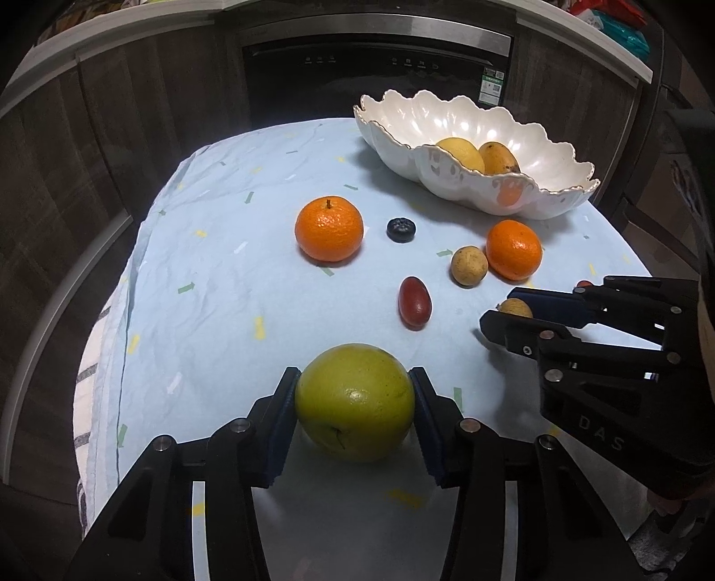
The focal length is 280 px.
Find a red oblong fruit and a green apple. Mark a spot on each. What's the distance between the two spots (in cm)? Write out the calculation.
Red oblong fruit: at (413, 299), depth ≈ 15.2 cm
Green apple: at (353, 396), depth ≈ 8.6 cm
Gap in the image plane ≈ 4.7 cm
Depth gap = 15.2 − 8.6 = 6.6 cm
Total distance = √(gap in the image plane² + depth gap²) = √(4.7² + 6.6²) = 8.1 cm
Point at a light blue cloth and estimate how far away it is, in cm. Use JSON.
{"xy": [219, 303], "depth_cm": 16.3}
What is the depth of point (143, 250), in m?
0.19
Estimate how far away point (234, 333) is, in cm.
15.1
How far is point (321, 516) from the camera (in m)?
0.10
